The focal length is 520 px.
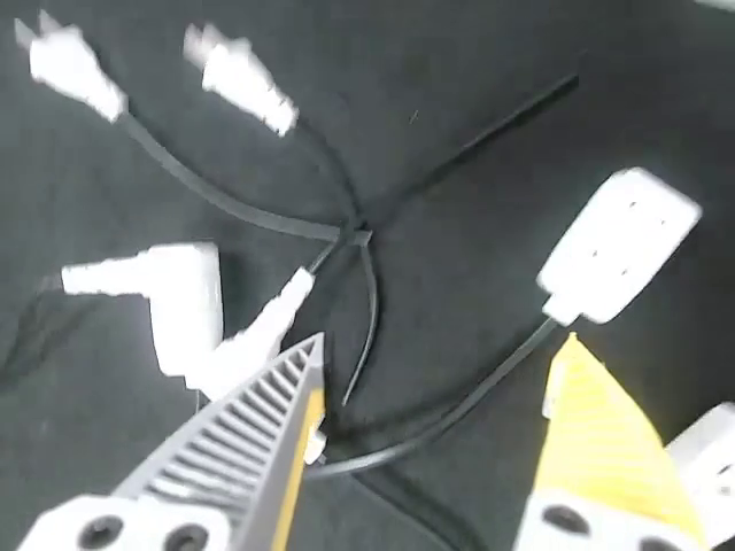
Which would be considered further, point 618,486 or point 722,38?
point 722,38

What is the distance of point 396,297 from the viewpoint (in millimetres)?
216

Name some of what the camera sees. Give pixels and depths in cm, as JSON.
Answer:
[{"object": "loose plugs", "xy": [242, 83], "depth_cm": 21.4}]

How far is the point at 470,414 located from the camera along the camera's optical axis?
0.213 m

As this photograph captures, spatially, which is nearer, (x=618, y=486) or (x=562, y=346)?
(x=618, y=486)

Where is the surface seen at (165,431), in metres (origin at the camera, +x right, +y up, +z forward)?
(-0.084, -0.072, 0.234)

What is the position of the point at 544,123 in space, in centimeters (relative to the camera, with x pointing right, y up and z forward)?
(7.5, 5.7, 20.6)

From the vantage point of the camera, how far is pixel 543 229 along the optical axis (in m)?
0.206

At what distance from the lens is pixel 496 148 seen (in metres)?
0.208

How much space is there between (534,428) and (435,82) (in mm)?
145

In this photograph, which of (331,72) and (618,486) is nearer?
(618,486)

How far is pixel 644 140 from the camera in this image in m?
0.200

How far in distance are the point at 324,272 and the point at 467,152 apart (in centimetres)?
7.6

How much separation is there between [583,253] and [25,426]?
0.845 feet

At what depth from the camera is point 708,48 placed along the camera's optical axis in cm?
19.6

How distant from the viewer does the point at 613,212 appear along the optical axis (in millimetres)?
190

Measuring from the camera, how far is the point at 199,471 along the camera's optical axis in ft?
0.279

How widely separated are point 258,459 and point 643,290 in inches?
6.73
